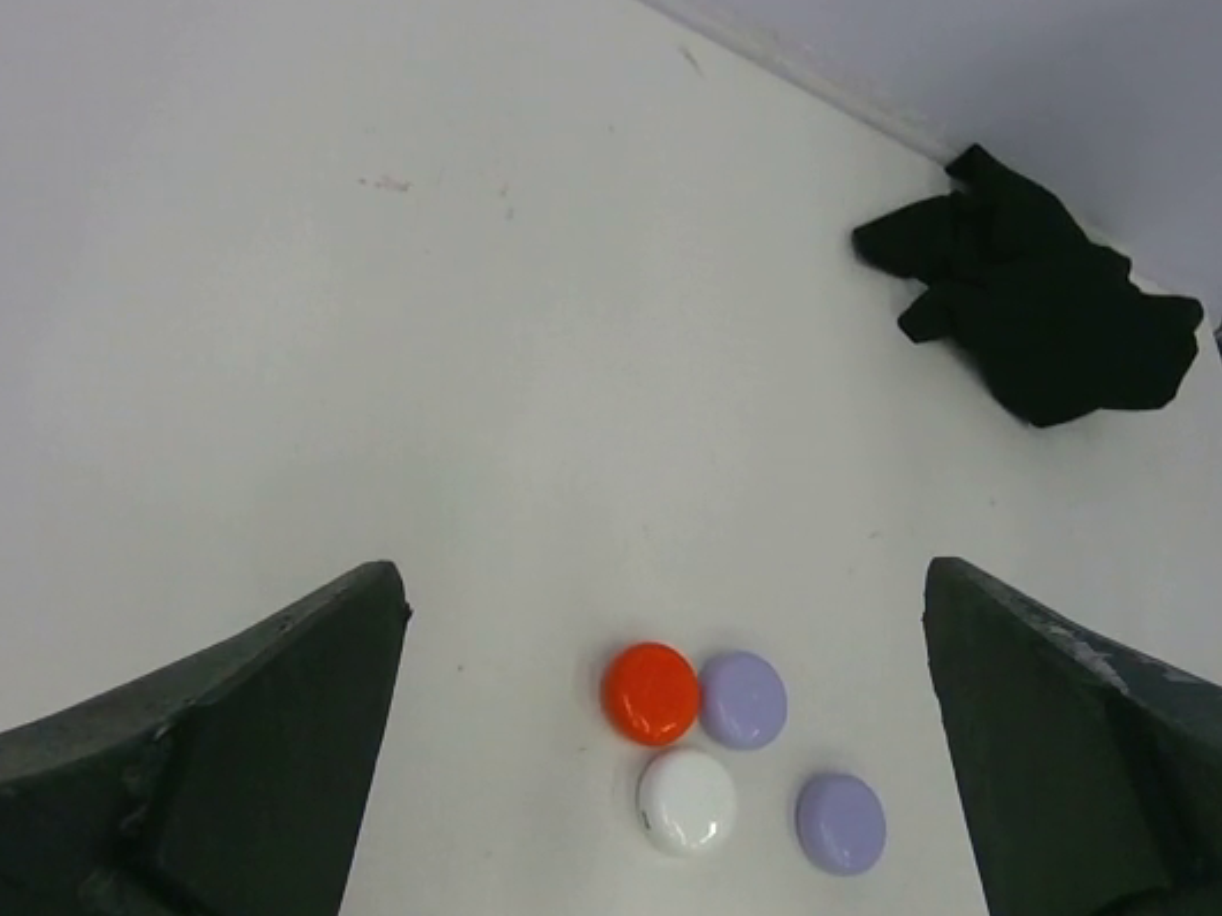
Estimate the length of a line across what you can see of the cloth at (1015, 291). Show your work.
True span ≈ 24.7 cm
Edges: (904, 208), (1165, 404)
Span in pixels = √((1165 − 904)² + (404 − 208)²) = 326 px
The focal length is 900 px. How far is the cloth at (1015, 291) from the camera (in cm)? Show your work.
Distance from the camera = focal length × true span ÷ span in pixels = 900 × 24.7 ÷ 326 = 68.2 cm
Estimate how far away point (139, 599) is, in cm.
34.9
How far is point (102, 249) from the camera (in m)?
0.398
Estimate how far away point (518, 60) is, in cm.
58.5
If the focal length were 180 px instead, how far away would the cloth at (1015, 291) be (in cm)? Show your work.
Distance from the camera = focal length × true span ÷ span in pixels = 180 × 24.7 ÷ 326 = 13.6 cm
